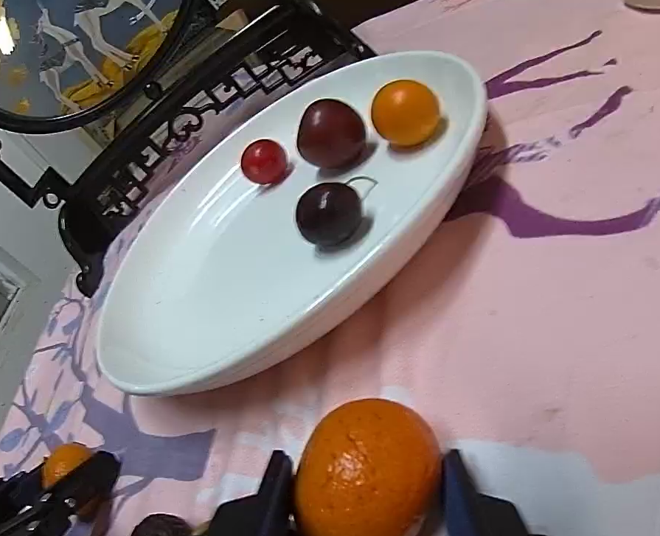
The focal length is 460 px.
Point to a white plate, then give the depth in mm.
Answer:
(198, 310), 253 mm

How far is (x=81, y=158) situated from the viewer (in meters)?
1.348

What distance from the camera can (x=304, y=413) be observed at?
16.2cm

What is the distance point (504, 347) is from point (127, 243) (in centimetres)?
43.2

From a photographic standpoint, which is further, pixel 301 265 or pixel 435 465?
pixel 301 265

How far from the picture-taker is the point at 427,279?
16.9cm

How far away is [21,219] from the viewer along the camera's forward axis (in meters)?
1.157

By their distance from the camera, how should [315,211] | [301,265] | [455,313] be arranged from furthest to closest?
[301,265], [315,211], [455,313]

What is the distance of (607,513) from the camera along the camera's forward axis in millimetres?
82

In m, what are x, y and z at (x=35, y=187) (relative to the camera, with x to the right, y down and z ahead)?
(-0.347, -0.110, 0.450)

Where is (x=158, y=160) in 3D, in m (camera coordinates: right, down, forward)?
(-0.189, -0.124, 0.469)

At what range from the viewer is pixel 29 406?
1.302 feet

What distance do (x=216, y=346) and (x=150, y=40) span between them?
0.350 m

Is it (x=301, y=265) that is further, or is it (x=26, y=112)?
(x=26, y=112)

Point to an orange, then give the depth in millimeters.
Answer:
(367, 480), 97 millimeters

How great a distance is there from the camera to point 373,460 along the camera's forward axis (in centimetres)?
10.0

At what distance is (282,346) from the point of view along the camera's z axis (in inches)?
5.82

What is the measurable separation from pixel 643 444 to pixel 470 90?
162 millimetres

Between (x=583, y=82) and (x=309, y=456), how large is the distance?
220 millimetres
